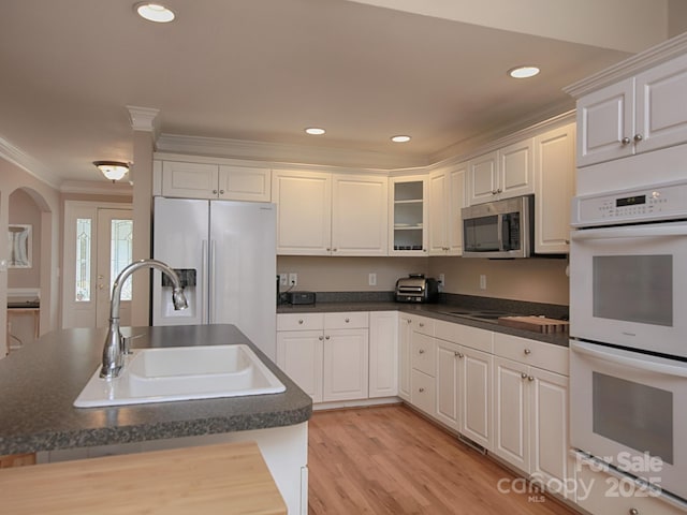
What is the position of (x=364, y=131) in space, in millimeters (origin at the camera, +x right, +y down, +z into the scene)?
(170, -1025, 3939)

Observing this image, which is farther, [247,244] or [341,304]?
[341,304]

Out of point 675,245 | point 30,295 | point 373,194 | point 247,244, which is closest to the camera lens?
point 675,245

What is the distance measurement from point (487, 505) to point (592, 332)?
1.05 m

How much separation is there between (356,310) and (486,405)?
4.61 feet

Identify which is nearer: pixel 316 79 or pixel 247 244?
pixel 316 79

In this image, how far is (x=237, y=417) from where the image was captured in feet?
3.66

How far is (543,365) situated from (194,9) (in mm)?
2356

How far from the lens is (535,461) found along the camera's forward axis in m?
2.55

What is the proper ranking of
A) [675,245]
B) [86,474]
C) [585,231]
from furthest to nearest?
[585,231] > [675,245] > [86,474]

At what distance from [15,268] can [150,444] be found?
6.98 metres

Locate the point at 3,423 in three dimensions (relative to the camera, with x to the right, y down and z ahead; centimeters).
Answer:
(-75, 37, 107)

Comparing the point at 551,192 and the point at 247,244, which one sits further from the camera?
the point at 247,244

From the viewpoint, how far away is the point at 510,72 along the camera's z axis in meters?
2.70

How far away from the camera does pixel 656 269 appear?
1.87 m

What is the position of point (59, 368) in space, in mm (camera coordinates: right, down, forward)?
(-927, 363, 1584)

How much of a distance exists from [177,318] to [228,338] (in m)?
1.42

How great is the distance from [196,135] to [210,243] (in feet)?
3.69

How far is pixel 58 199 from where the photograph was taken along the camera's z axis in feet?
22.6

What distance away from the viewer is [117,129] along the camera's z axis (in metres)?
4.01

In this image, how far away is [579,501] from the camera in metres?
2.28

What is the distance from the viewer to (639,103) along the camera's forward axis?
1.96 m

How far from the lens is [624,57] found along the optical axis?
98.3 inches
